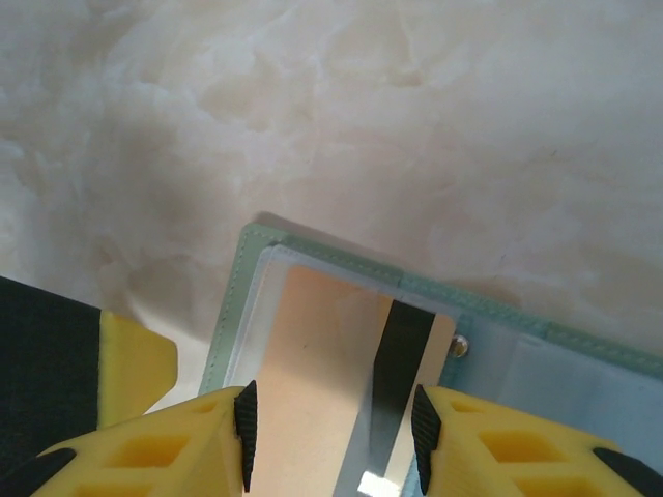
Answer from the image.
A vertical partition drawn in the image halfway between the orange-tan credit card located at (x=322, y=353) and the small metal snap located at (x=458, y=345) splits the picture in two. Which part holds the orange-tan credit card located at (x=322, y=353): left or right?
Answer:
Left
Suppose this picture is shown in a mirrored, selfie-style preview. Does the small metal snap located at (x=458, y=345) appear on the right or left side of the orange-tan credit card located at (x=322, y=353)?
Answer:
Left
